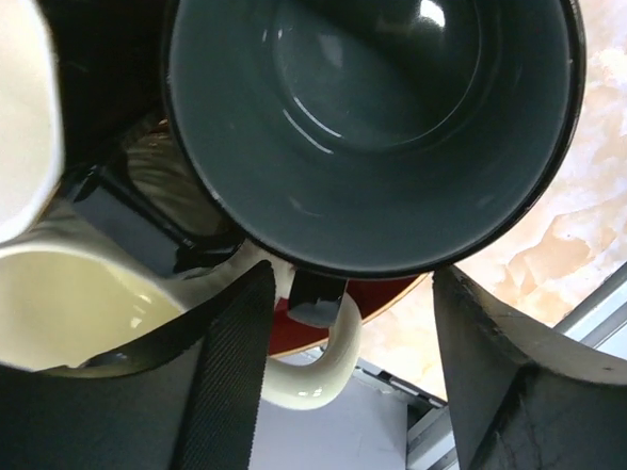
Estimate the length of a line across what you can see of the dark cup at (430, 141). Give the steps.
Physical size: about 8.4 cm
Edge pixels: (180, 141), (569, 141)
Size in pixels = 569 - 180 = 389 px
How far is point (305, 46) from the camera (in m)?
0.162
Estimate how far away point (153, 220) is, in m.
0.105
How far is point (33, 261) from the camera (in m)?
0.163
